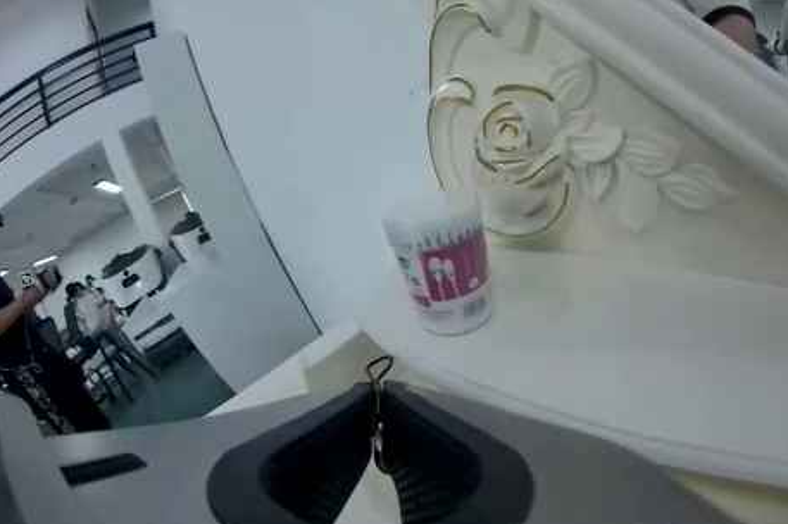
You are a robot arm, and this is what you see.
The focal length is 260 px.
the pink label seen at [456, 269] est. width (cm) = 3.7
